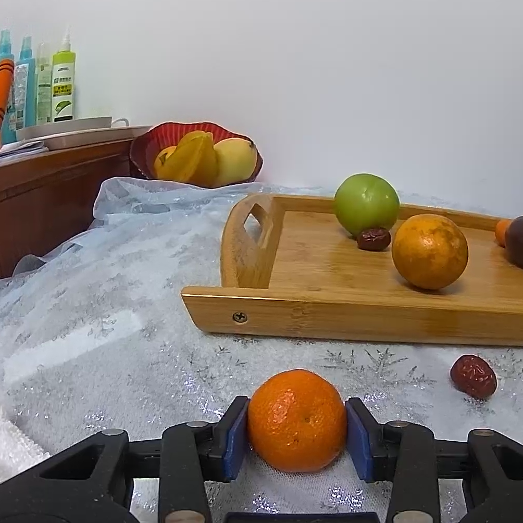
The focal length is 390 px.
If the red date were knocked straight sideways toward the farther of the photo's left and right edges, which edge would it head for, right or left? left
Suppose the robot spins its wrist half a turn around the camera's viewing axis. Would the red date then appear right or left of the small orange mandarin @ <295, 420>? left
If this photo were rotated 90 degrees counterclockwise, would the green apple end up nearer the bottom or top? top
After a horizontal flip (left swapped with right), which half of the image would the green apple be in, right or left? left
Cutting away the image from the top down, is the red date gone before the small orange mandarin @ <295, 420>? yes
